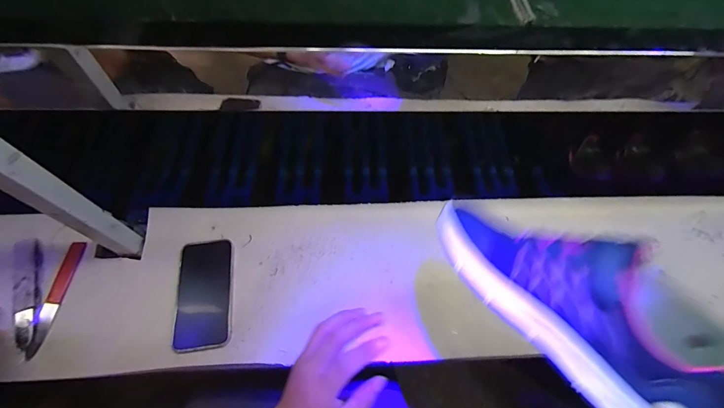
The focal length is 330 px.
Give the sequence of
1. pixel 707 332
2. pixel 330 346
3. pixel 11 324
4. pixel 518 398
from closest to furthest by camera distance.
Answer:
pixel 707 332, pixel 330 346, pixel 11 324, pixel 518 398

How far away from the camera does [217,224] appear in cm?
55.8

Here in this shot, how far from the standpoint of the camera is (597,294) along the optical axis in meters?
0.244

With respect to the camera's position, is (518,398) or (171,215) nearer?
(171,215)

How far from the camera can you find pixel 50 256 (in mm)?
515

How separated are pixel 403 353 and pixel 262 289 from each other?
0.770 feet

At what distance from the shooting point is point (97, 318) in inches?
19.01

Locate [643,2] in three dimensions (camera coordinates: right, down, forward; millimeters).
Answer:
(350, -250, 409)

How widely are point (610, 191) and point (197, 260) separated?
76.3cm

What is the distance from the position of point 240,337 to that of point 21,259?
36.4 centimetres

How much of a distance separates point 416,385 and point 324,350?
859 millimetres

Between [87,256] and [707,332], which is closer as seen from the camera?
[707,332]

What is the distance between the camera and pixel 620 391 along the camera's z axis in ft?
0.725

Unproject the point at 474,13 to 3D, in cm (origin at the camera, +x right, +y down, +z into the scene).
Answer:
(13.0, -22.0, 38.1)

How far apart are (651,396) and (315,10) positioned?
0.448 meters

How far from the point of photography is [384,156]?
0.724m

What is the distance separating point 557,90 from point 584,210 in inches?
12.38

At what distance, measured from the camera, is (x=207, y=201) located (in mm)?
671

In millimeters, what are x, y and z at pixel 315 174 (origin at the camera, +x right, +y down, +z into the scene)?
(-99, -63, 696)

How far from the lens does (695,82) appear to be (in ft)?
2.051

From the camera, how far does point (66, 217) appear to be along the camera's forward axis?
0.401 metres

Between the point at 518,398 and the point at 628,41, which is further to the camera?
the point at 518,398

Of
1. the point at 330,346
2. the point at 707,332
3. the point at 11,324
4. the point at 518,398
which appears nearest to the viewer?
the point at 707,332
